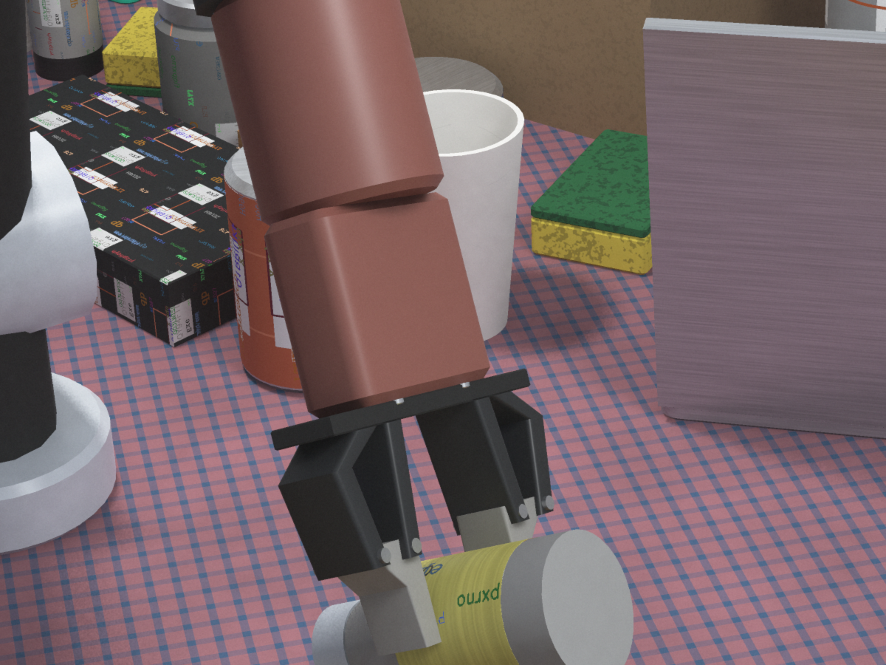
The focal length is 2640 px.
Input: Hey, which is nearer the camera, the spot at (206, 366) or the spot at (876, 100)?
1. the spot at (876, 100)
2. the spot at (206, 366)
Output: 1. the spot at (876, 100)
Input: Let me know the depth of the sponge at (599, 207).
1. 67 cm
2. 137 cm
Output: 2. 137 cm
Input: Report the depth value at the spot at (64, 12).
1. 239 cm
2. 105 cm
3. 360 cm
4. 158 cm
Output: 4. 158 cm
